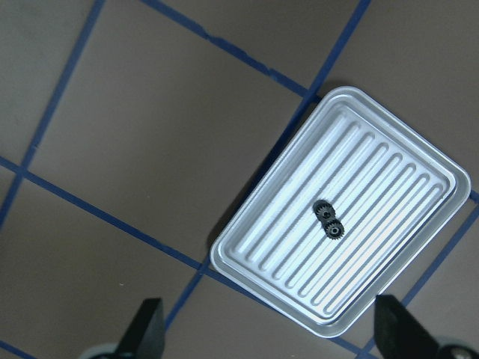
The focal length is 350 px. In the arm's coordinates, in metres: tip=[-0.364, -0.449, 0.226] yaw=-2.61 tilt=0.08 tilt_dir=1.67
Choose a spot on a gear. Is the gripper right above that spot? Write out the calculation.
Gear: at (333, 228)
Where the gripper would land: (258, 192)
Error right in the image ≈ 0.084 m
Error up in the image ≈ -0.041 m
Image right, in the arm's axes = (cos(yaw), sin(yaw)) = (cos(-2.61), sin(-2.61)) = (-0.862, -0.507)
Image up, in the arm's axes = (-sin(yaw), cos(yaw)) = (0.507, -0.862)
Move = error right · image right + error up · image up = 0.084 · (-0.862, -0.507) + (-0.041) · (0.507, -0.862) = (-0.093, -0.007) m
Goal = tip + move = (-0.364, -0.449) + (-0.093, -0.007) = (-0.457, -0.456) m
Distance to move = √((-0.093)² + (-0.007)²) = 0.093 m
Lined up (within 0.02 m)? 0.093 ≥ 0.02, so no
